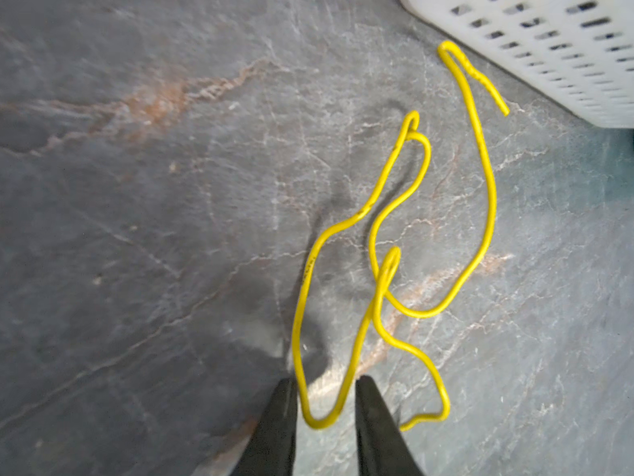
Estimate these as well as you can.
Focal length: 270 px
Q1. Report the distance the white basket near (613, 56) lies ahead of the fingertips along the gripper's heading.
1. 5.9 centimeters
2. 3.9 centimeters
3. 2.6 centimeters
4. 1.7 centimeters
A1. 1

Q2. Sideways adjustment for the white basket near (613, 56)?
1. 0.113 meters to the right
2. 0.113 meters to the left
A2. 1

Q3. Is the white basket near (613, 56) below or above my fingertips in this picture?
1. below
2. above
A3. 2

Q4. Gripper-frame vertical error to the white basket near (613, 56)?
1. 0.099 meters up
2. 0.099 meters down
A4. 1

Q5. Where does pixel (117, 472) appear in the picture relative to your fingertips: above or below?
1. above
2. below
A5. 2

